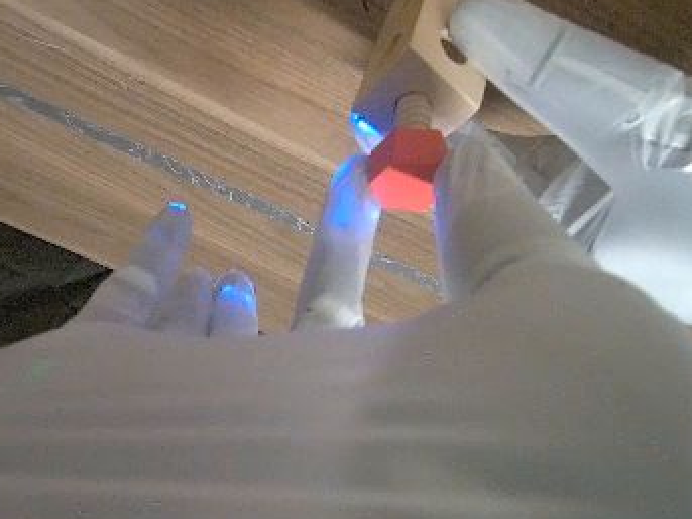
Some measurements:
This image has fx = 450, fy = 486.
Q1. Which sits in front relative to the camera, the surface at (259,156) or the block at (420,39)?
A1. The block at (420,39) is nearer.

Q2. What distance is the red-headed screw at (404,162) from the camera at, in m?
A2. It's roughly 0.146 metres from the lens.

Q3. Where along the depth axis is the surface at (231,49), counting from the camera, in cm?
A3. Depth: 27.4 centimetres.

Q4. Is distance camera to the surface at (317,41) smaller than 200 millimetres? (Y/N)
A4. N

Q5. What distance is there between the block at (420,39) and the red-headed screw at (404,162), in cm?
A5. About 3.8 centimetres.

